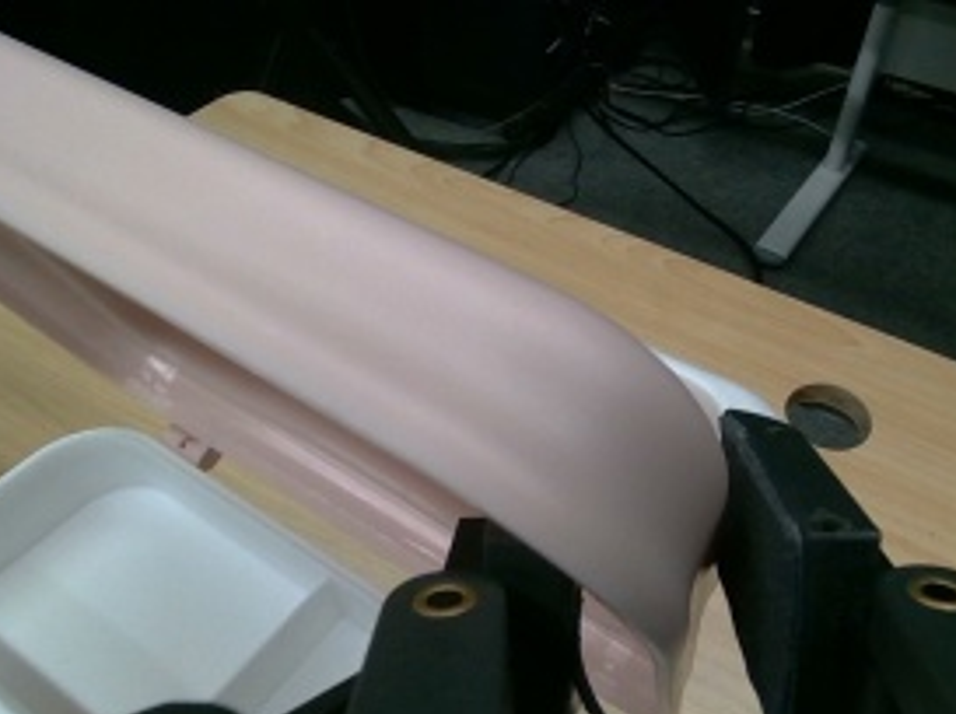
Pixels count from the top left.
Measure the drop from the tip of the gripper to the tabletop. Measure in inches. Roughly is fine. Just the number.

10

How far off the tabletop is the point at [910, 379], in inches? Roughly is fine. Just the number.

0

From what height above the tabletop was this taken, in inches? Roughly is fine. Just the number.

13

